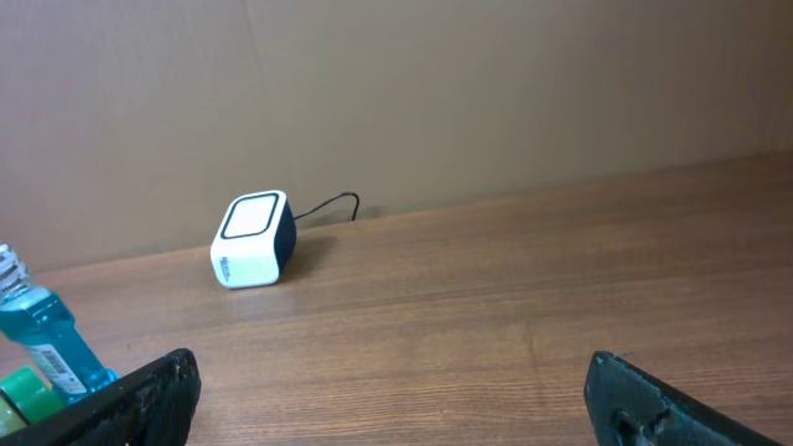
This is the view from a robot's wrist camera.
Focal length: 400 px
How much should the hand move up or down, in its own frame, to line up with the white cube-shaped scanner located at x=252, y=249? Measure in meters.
You'd move 0.169 meters down.

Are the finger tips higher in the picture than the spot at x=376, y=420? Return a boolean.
True.

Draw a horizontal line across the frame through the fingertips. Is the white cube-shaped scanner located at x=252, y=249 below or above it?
In the frame, the white cube-shaped scanner located at x=252, y=249 is above the fingertips.

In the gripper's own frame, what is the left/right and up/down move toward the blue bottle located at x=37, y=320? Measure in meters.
Move the gripper 0.274 meters left and 0.125 meters down.

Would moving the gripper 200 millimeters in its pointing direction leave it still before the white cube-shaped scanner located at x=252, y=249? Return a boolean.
True

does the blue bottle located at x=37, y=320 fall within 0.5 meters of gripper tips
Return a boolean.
True

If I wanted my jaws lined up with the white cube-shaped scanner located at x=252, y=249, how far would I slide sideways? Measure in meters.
Around 0.178 meters left.

